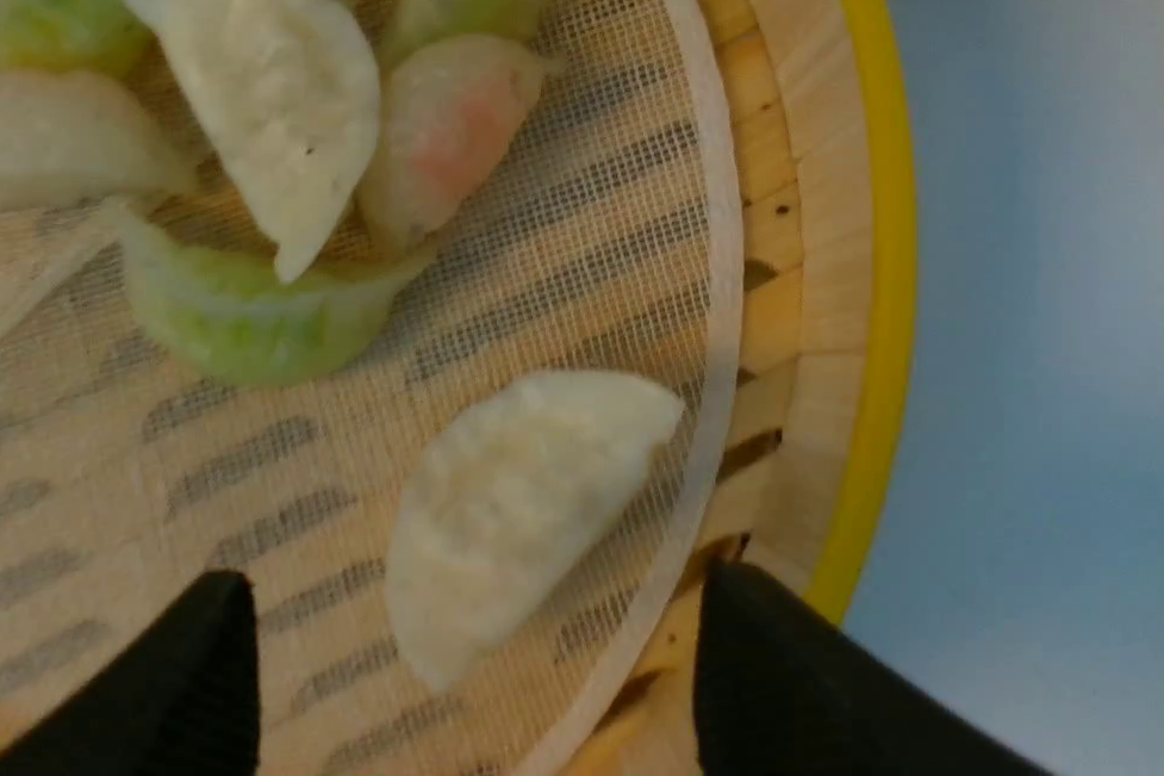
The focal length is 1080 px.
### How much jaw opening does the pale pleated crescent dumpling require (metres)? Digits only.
0.034

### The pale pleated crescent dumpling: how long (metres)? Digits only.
0.063

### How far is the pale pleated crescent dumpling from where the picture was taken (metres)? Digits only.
0.193

